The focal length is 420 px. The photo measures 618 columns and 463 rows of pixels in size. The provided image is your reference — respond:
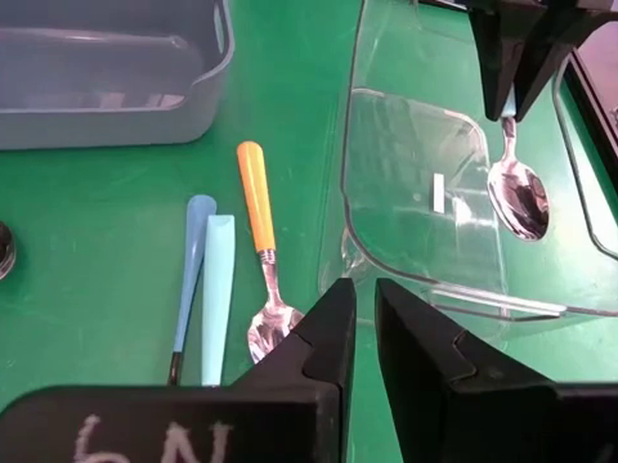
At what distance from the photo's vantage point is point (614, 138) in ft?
1.395

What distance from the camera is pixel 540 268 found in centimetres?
33.9

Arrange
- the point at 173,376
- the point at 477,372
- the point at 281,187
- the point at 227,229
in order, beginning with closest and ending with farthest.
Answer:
the point at 477,372
the point at 173,376
the point at 227,229
the point at 281,187

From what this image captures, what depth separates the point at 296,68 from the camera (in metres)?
0.392

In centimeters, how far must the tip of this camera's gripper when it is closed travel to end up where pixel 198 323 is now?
17.6

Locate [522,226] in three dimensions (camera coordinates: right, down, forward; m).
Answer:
(0.127, -0.003, 0.242)

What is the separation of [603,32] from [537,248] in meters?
2.753

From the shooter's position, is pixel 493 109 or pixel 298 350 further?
pixel 493 109

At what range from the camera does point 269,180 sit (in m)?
0.325

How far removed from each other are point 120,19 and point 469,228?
0.334 meters

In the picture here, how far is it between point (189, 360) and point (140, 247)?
0.082 m

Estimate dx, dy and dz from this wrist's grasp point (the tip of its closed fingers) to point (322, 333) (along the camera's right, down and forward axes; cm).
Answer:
(-1.5, 0.0, -3.5)

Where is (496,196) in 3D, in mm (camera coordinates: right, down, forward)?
(115, -22, 251)

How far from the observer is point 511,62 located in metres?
0.244

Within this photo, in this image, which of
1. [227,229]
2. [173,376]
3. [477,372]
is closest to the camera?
[477,372]

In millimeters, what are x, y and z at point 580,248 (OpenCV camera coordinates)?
(242, 15, 359)

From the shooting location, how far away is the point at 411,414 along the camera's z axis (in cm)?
7.7

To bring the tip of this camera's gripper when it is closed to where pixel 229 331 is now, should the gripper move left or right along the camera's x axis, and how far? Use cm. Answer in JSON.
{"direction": "left", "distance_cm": 6.6}

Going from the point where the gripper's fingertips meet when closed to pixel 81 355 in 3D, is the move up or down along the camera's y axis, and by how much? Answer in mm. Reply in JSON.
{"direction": "down", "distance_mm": 51}

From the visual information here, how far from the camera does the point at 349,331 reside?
0.249 ft

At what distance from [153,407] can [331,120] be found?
0.354 m

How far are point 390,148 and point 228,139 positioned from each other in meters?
0.139

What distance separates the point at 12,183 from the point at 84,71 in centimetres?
10.9

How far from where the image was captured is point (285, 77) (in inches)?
15.07

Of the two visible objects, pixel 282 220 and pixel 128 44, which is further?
pixel 128 44

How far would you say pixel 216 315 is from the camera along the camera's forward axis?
25.6 centimetres

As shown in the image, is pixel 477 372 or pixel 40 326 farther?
pixel 40 326
